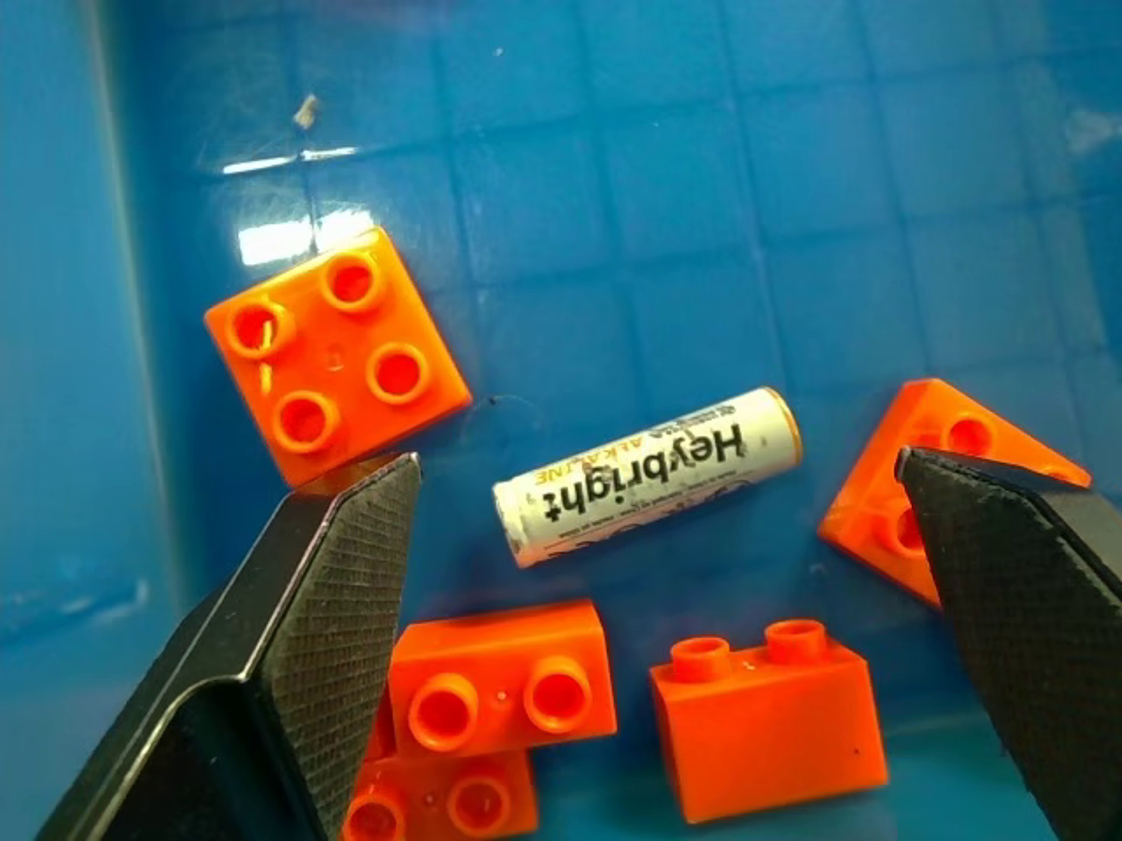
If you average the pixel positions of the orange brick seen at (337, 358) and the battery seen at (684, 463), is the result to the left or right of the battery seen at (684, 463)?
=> Left
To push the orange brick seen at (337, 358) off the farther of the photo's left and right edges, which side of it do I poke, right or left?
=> Left
